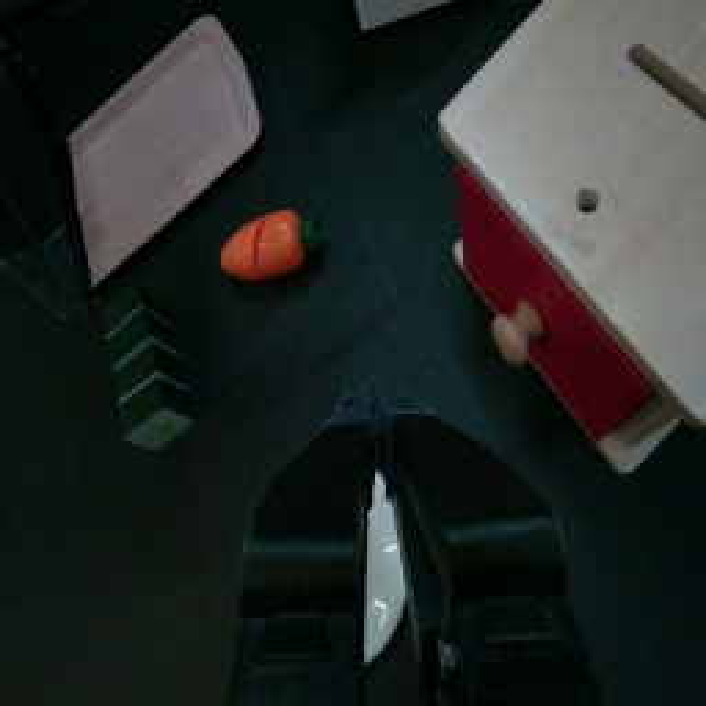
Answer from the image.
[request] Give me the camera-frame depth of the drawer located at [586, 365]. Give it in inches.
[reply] 8.0 in, roughly.
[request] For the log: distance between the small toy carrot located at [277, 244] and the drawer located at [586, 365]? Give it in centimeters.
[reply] roughly 21.5 cm
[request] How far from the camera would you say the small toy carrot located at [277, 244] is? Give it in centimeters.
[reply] Depth: 32.2 cm.
